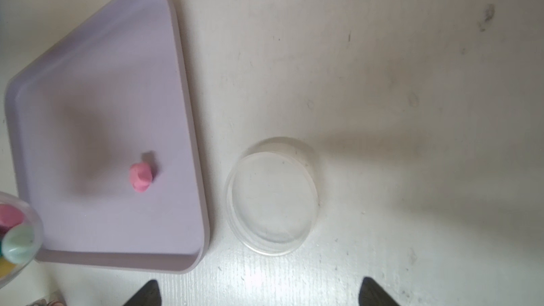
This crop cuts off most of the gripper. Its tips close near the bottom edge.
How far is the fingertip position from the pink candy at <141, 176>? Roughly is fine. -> about 14 centimeters
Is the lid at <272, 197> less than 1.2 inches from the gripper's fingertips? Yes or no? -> no
